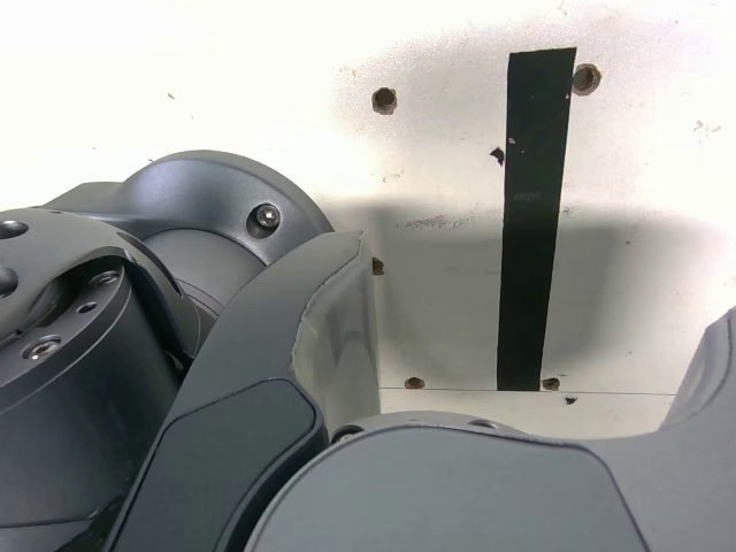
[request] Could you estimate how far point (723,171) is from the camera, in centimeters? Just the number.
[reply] 14.9
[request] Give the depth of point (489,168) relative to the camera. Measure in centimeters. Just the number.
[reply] 16.0
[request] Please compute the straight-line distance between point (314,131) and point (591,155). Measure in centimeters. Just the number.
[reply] 9.7
